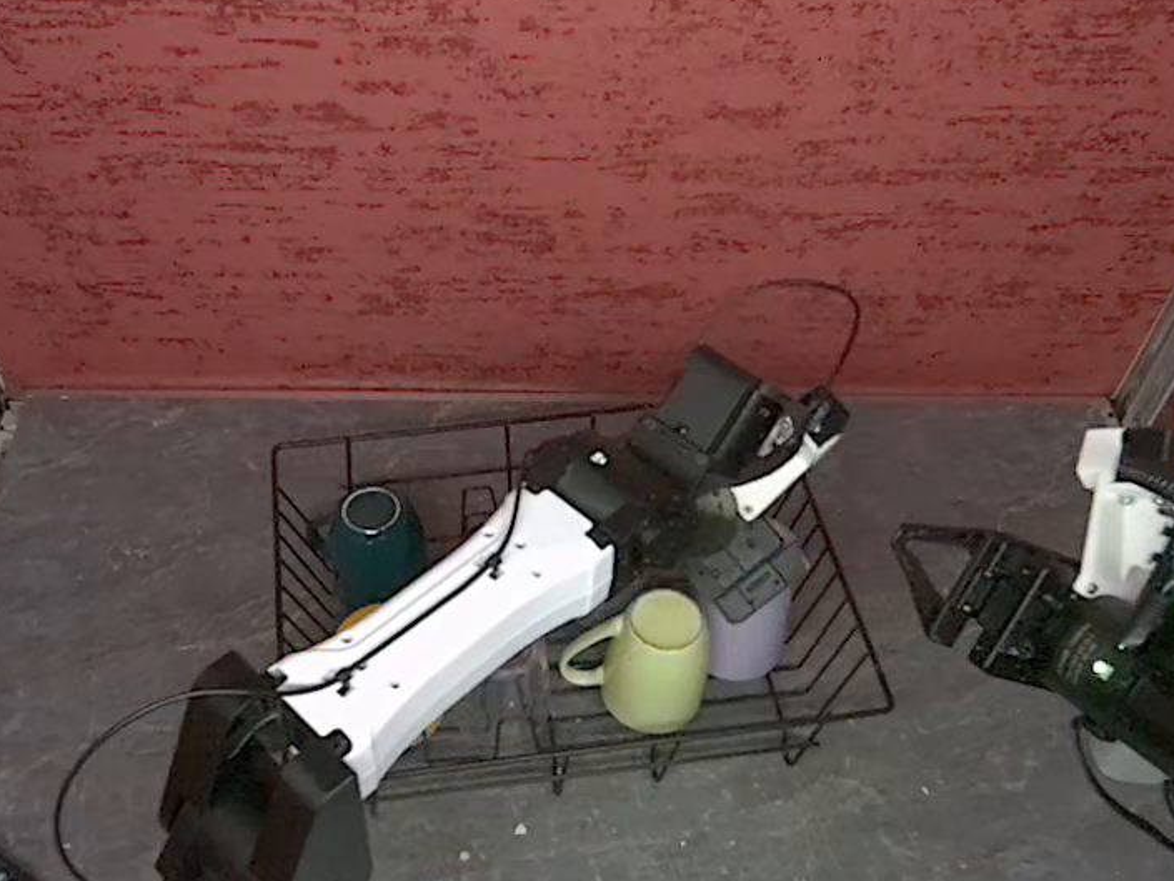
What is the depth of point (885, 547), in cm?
113.4
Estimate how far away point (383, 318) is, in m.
1.190
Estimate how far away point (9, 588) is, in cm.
109.4
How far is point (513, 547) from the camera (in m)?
0.606
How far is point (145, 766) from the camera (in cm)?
96.6
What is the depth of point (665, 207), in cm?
109.1
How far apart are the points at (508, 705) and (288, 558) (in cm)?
21.9
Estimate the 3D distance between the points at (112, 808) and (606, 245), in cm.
65.3
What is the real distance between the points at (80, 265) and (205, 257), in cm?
12.7
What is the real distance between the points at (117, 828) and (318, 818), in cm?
49.1
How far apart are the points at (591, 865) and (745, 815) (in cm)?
12.9
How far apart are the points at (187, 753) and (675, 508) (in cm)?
28.0
